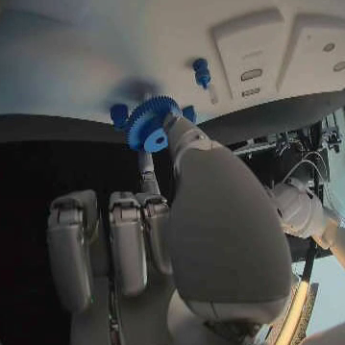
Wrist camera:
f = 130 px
What's the as-the-crow-flies distance from point x=155, y=114 to point x=193, y=44? Use millimetres.
~63 mm
Am I right that point x=108, y=130 is closer to the camera than point x=193, y=44, or not?
No
How far off is point x=105, y=99 from whoever took this picture? Use millimetres.
~124 mm
Please tell me the depth of point x=225, y=92 as seen from the camera. Use millimetres.
~153 mm
How far apart are point x=108, y=130 and point x=225, y=92 in real space, point to point? Use millimetres.
~190 mm
If I drew a straight line from point x=105, y=99 to point x=140, y=85, how long would it be? Use millimetres.
~41 mm
